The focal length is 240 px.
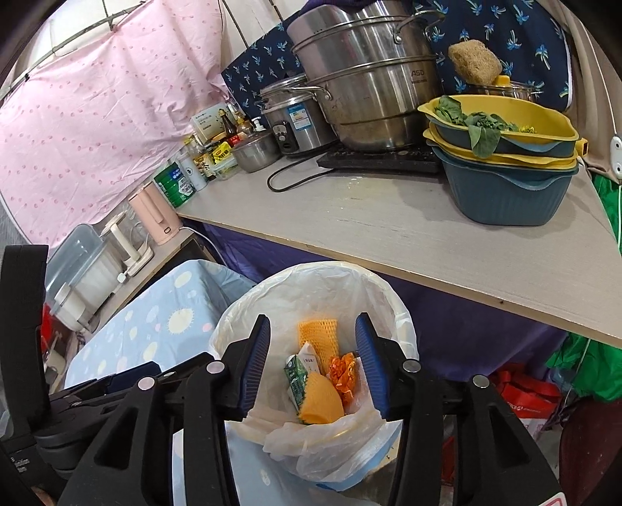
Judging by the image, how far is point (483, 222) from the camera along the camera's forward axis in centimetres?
25.7

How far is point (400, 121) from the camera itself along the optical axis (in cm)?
36.1

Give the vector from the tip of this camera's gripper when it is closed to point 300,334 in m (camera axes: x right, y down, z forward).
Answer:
(-0.023, 0.090, 0.281)

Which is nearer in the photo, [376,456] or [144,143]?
[376,456]

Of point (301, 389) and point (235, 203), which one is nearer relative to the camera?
point (301, 389)

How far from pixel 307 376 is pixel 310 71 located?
550 mm

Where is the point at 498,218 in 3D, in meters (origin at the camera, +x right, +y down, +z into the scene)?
(0.237, -0.055, 0.238)

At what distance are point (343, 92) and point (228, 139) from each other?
850mm

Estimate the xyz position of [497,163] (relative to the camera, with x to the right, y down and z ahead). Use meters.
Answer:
(0.185, -0.099, 0.174)

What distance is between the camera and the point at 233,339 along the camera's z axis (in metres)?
0.32

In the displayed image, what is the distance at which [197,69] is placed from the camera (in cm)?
80.7

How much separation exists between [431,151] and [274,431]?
0.47m

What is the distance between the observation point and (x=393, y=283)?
0.977 ft

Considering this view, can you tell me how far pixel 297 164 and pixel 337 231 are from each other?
412 mm

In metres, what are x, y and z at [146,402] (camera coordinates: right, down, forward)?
(-0.055, 0.046, 0.055)

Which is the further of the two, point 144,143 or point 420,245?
point 144,143

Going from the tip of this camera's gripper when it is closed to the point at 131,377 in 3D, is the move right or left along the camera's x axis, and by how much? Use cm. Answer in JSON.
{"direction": "left", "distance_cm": 14.8}

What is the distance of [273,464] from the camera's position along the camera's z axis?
0.645 feet

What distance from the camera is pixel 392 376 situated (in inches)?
3.01

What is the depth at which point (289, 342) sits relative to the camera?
1.347 feet

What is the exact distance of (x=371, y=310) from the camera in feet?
1.07

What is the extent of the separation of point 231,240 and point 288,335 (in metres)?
0.55

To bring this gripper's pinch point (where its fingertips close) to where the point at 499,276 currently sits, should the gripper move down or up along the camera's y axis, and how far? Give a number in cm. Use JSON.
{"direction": "up", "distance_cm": 2.1}

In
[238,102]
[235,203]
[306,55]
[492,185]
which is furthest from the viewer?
[238,102]

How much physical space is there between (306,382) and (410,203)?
316 millimetres

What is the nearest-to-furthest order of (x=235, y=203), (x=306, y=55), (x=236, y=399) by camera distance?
(x=236, y=399)
(x=306, y=55)
(x=235, y=203)

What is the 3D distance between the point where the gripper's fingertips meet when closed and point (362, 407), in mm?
113
